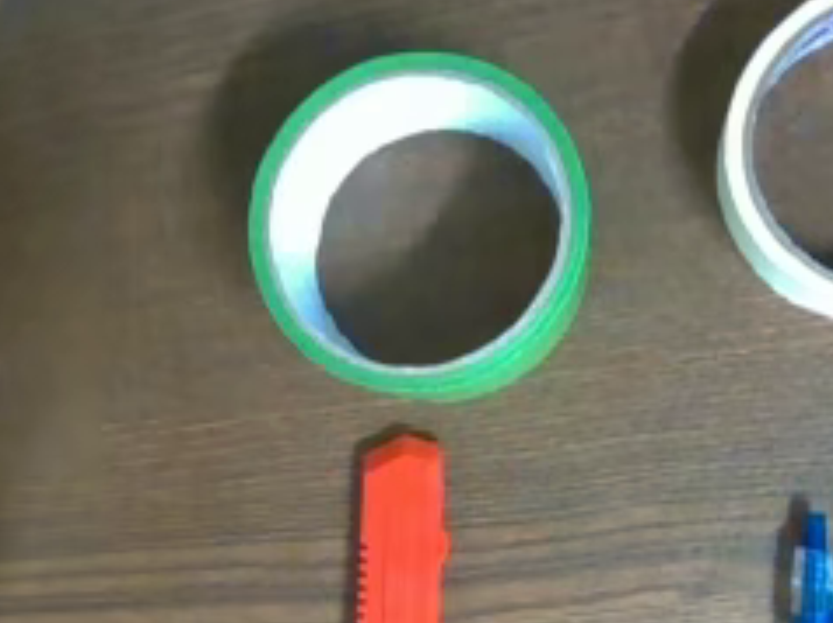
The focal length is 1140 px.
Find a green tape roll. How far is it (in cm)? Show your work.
Location: (407, 96)
Opposite edges: (387, 389), (454, 56)
Span in the image = √((454 - 387)² + (389 - 56)²) = 340 px
Real span ≈ 8.8 cm
Distance = focal length × real span / span in the image = 1140 × 8.8 / 340 = 29.5 cm
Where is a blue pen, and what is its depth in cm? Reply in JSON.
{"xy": [820, 586], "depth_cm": 31.2}
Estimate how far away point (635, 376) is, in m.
0.331
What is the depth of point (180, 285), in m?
0.365
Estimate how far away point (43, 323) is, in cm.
37.6
